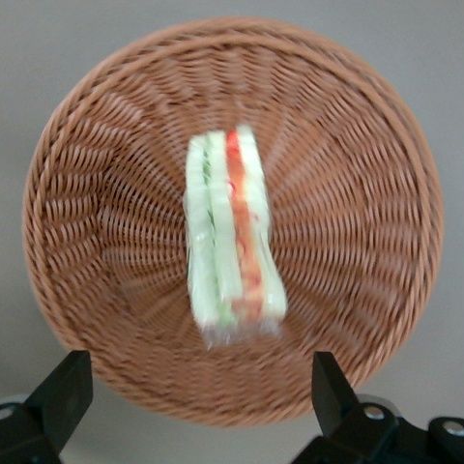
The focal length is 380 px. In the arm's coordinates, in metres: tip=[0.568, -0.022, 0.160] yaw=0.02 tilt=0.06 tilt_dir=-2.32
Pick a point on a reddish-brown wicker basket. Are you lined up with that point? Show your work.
Reddish-brown wicker basket: pixel (353, 188)
Spot straight below the gripper: (210, 330)
Offset right in the image ≈ 0.102 m
Offset up in the image ≈ 0.061 m
Image right, in the arm's axes = (cos(yaw), sin(yaw)) = (cos(0.02), sin(0.02)) = (1.000, 0.020)
Image up, in the arm's axes = (-sin(yaw), cos(yaw)) = (-0.020, 1.000)
Move = offset right × image right + offset up × image up = 0.102 × (1.000, 0.020) + 0.061 × (-0.020, 1.000) = (0.101, 0.063) m
New position = tip + move = (0.568, -0.022) + (0.101, 0.063) = (0.669, 0.041) m
Length of the move = √(0.101² + 0.063²) = 0.119 m
Lined up (within 0.02 m)? 0.119 ≥ 0.02, so no
